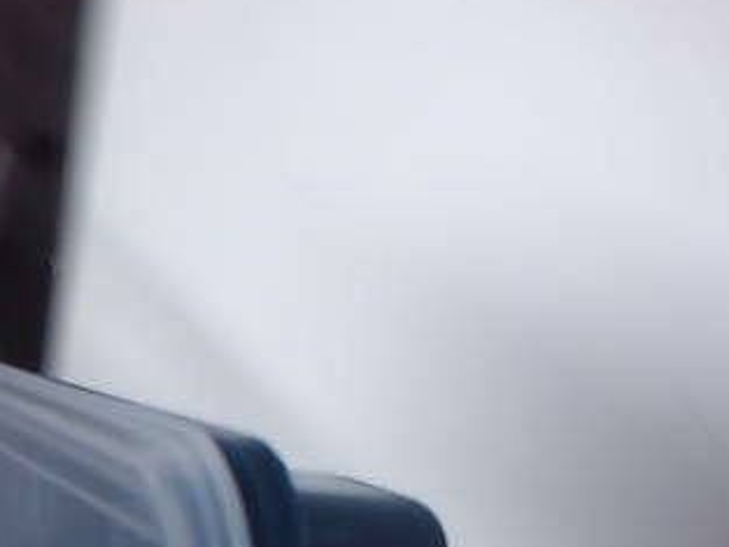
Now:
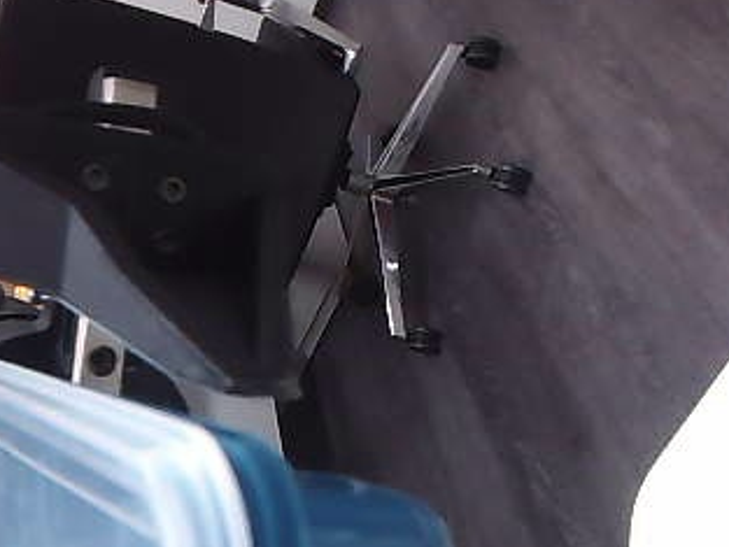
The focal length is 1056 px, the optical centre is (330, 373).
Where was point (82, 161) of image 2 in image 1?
moved
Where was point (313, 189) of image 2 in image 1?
out of view
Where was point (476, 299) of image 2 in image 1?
hidden
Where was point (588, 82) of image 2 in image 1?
hidden
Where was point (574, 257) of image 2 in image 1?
hidden
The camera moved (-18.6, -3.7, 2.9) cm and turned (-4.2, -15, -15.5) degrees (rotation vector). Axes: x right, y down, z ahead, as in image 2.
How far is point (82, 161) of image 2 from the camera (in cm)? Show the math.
Match in image 1: it moved, so can't triangulate
Estimated depth ≈ 20.5 cm
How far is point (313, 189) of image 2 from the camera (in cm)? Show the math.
Match in image 1: out of view, so can't triangulate
Estimated depth ≈ 203.4 cm
